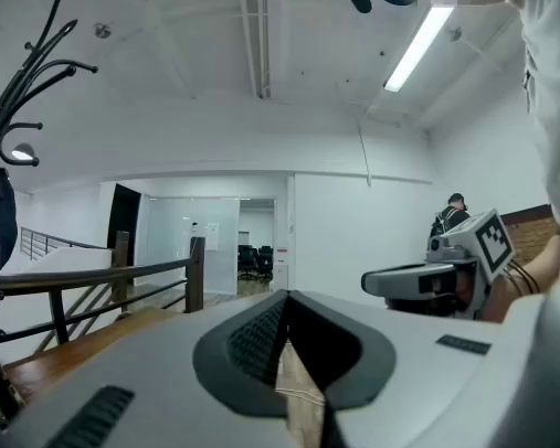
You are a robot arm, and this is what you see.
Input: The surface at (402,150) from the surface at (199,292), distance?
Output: 3.73 meters
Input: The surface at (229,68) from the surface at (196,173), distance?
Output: 1.66 meters
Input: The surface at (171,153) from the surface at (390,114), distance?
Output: 3.59 meters
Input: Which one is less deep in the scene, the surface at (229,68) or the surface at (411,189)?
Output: the surface at (229,68)
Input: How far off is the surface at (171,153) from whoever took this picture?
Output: 2.11 meters
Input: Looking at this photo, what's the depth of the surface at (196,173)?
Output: 2.18 meters
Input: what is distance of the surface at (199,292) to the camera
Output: 2.03 meters
